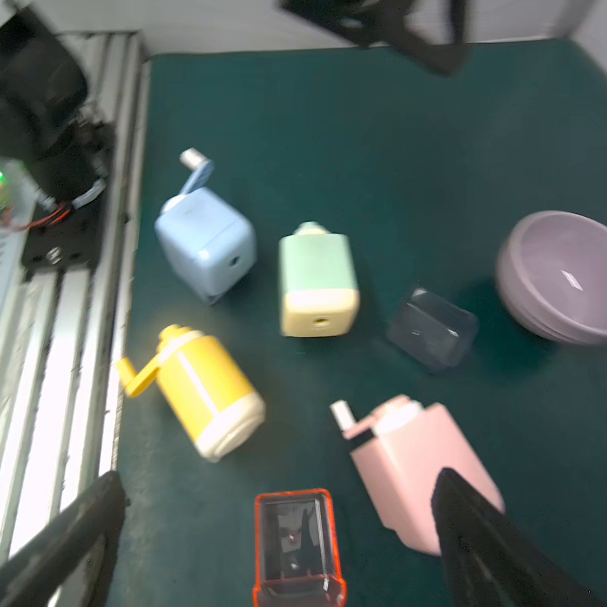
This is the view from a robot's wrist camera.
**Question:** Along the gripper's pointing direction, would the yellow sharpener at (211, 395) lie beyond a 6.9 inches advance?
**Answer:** No.

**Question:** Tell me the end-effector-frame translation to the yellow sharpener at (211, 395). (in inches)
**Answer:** 1.6 left; 2.4 down; 4.1 forward

